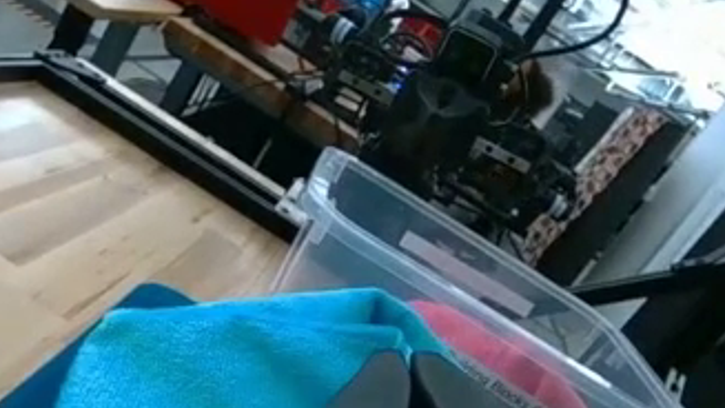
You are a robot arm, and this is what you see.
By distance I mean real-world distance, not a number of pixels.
The spot at x=506, y=69 and the spot at x=506, y=213 sit about 12 cm from each other.
The additional distance from the camera to the spot at x=699, y=3, beyond the spot at x=160, y=258, is 501 cm.
From the camera's viewpoint, the farther of the spot at x=506, y=69 and the spot at x=76, y=300 is the spot at x=506, y=69.
Between the spot at x=646, y=191 and the spot at x=222, y=322, the one that lies farther from the camera is the spot at x=646, y=191.
